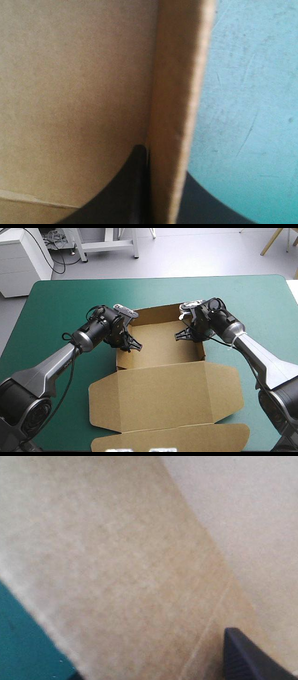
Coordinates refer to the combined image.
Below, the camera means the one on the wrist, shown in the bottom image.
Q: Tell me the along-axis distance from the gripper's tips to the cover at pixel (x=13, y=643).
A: That'd be 9.6cm.
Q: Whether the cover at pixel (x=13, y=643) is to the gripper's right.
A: nope
